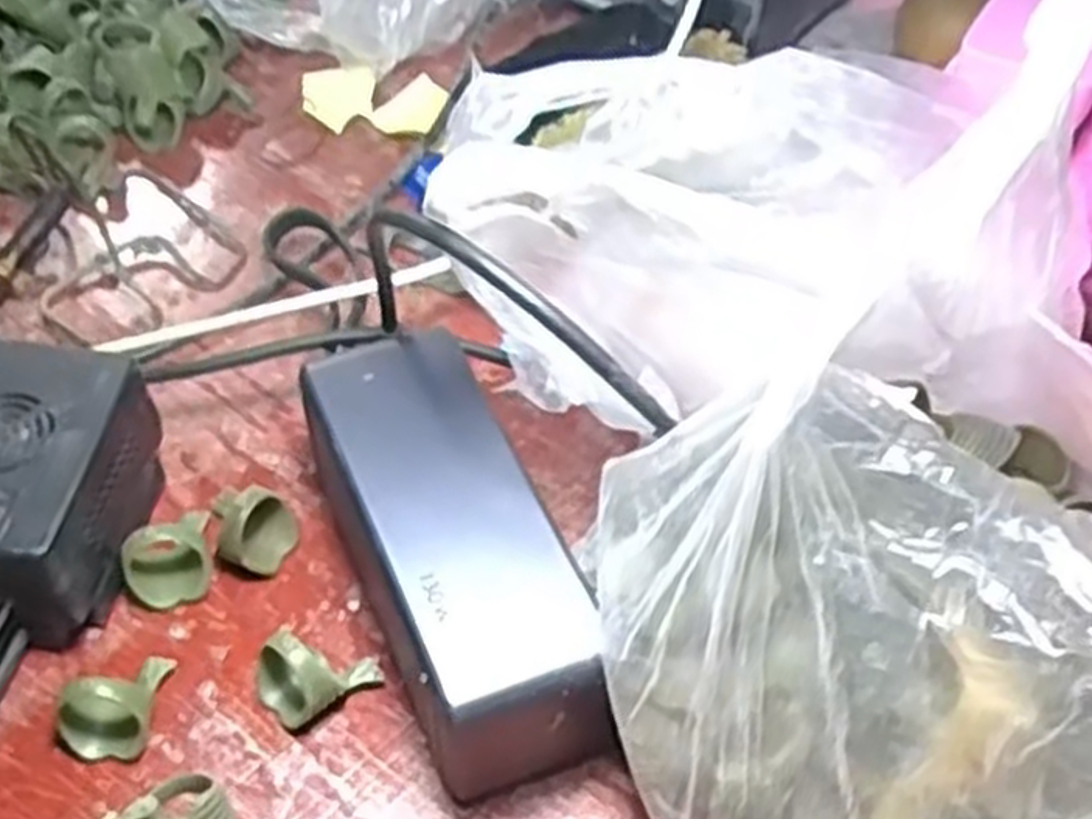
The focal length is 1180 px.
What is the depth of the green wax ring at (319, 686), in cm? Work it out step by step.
Endpoints: (277, 719), (376, 659)
Physical size: about 3.3 cm
Size in the image = sqrt((376 - 277)^2 + (719 - 659)^2) = 116 px
Distance = focal length * physical size / size in the image = 1180 * 3.3 / 116 = 33.6 cm
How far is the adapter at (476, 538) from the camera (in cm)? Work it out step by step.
Endpoints: (371, 342), (552, 774)
Physical size: about 13.6 cm
Size in the image = sqrt((552 - 371)^2 + (774 - 342)^2) = 468 px
Distance = focal length * physical size / size in the image = 1180 * 13.6 / 468 = 34.3 cm
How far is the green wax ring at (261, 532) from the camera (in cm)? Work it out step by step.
Endpoints: (256, 485), (256, 579)
Physical size: about 2.9 cm
Size in the image = 579 - 485 = 94 px
Distance = focal length * physical size / size in the image = 1180 * 2.9 / 94 = 36.4 cm
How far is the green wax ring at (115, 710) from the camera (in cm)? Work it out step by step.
Endpoints: (60, 744), (175, 662)
Physical size: about 4.0 cm
Size in the image = sqrt((175 - 60)^2 + (744 - 662)^2) = 141 px
Distance = focal length * physical size / size in the image = 1180 * 4.0 / 141 = 33.5 cm
